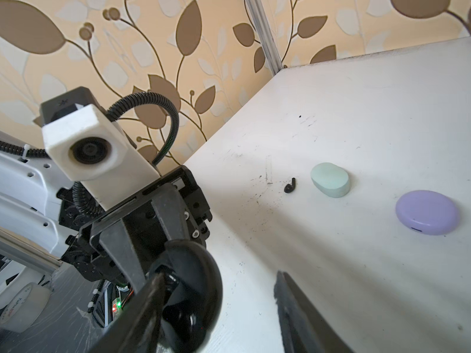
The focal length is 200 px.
In photo terms, if a rope tied to the shut mint case at 329,179 is pulled leftwards, does the shut mint case at 329,179 move away from the centre or toward the centre?
Toward the centre
If I push the shut mint case at 329,179 from its right side, will it move away from the centre or toward the centre of the photo?
Toward the centre
